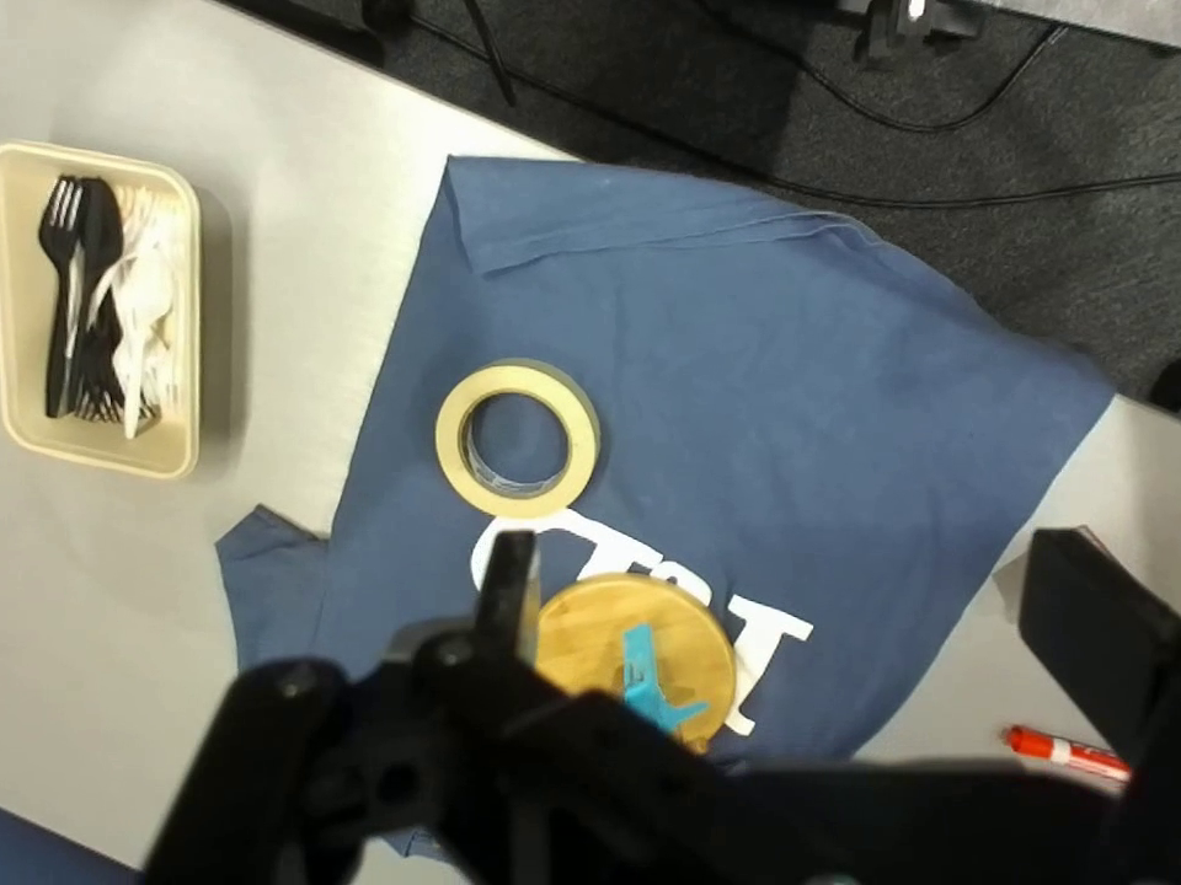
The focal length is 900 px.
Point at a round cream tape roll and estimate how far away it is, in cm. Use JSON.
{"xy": [502, 495], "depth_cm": 64.3}
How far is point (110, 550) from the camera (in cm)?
76.5
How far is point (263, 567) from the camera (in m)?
0.731
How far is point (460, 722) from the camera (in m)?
0.104
